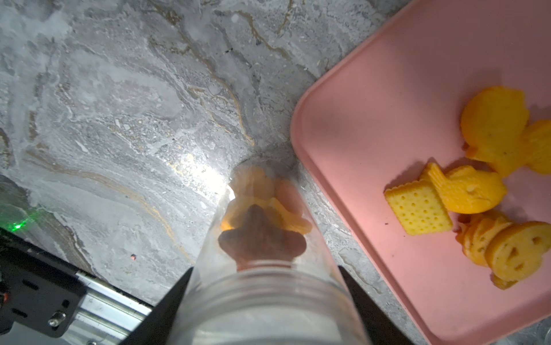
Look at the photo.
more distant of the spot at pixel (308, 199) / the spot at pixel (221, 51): spot at pixel (308, 199)
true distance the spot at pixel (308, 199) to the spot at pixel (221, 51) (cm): 12.9
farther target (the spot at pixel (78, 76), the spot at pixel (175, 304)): spot at pixel (78, 76)
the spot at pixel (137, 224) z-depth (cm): 17.9
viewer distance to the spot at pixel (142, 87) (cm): 14.6
